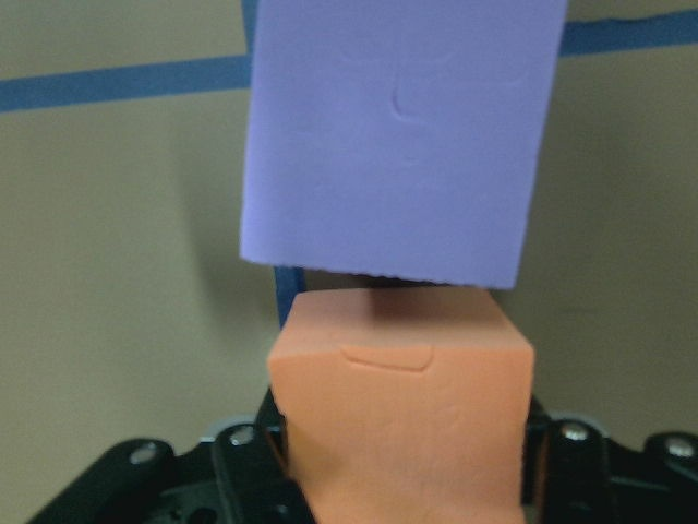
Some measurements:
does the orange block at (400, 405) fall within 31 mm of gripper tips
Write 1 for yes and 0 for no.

0

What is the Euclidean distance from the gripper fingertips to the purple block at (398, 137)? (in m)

0.086

